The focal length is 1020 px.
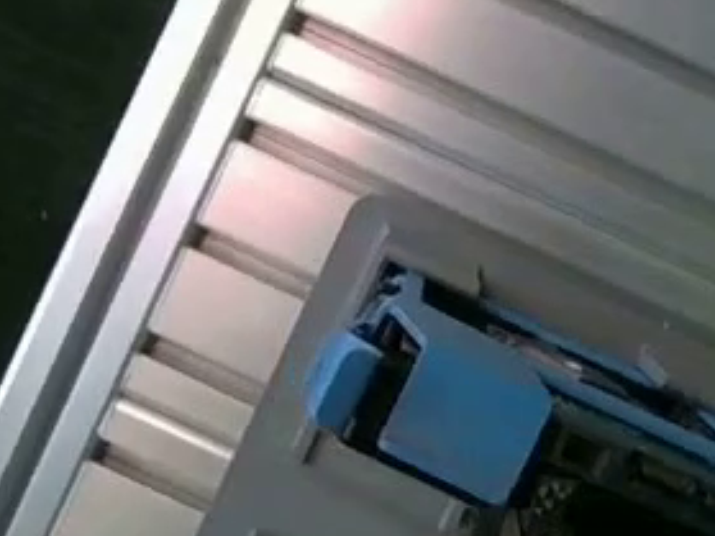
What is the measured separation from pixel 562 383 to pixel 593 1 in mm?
158

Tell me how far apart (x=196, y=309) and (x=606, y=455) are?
19.1cm

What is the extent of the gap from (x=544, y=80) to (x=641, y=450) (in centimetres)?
17.2

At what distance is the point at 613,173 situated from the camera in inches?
13.22

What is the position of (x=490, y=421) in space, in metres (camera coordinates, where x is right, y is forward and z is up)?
(0.025, 0.188, -0.028)

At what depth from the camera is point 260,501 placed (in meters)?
0.347

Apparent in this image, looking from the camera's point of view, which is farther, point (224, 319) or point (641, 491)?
point (224, 319)

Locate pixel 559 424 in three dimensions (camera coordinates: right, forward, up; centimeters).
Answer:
(3.8, 19.1, -2.9)

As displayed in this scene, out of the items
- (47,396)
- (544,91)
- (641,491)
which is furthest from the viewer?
(47,396)

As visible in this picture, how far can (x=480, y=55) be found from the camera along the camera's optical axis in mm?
336

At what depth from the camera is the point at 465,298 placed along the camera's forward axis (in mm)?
300

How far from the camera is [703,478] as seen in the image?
19.5 cm

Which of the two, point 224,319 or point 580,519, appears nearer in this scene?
point 580,519

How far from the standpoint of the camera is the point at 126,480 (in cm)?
36.0

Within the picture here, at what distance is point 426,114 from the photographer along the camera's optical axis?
340 millimetres

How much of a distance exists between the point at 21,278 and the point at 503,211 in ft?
3.169

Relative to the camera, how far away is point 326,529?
0.345 meters

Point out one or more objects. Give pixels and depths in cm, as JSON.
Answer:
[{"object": "disk", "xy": [511, 409], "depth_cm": 18.8}]
